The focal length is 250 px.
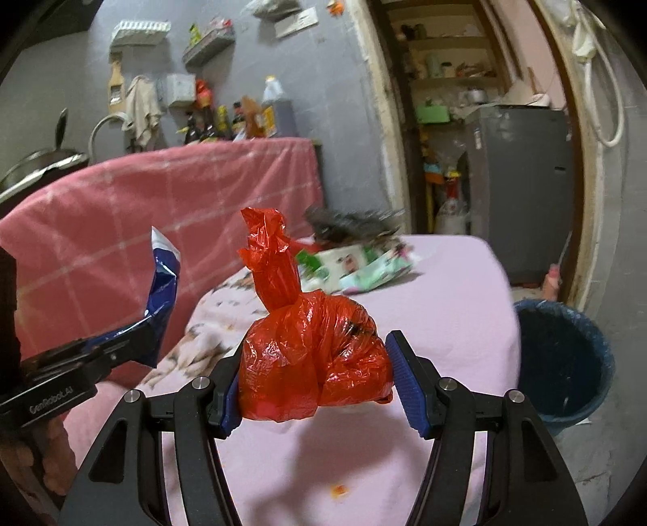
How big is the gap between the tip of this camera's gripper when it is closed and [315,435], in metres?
0.084

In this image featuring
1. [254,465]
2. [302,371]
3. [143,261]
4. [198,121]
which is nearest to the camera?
[302,371]

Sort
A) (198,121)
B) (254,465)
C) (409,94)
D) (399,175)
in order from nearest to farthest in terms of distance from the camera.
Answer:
(254,465) < (399,175) < (198,121) < (409,94)

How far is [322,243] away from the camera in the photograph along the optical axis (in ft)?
1.196

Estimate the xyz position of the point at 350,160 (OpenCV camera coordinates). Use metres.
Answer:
(0.096, -0.350, 0.742)

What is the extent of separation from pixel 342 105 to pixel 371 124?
11.3cm

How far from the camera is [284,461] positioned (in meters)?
0.131

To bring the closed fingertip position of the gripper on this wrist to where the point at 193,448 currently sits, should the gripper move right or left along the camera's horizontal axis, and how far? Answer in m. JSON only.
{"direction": "left", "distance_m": 0.034}

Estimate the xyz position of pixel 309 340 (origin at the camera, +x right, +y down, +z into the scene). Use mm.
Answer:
(-4, 26, 90)

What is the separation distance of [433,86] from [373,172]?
1.445m

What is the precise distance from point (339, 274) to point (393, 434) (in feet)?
0.705

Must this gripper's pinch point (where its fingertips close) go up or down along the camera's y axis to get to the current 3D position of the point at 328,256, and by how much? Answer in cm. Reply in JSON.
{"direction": "up", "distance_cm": 5.4}

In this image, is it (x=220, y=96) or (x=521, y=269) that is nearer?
(x=220, y=96)

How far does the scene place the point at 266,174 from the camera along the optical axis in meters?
0.536

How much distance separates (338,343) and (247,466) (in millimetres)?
128

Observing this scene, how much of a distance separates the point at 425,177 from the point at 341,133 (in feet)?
3.005

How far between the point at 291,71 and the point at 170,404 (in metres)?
0.960

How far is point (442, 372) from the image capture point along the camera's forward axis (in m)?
0.180

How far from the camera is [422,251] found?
40.3cm

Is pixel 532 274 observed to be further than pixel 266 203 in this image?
Yes

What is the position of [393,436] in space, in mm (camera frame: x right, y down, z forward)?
(50, 115, 139)

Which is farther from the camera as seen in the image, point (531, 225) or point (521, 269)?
point (521, 269)

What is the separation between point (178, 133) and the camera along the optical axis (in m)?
0.789

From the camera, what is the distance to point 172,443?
0.474 feet

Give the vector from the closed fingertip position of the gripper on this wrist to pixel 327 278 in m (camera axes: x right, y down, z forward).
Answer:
(0.008, -0.025, 0.191)

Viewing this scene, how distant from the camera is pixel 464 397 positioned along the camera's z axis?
0.208 ft

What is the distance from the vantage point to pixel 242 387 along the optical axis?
0.078 metres
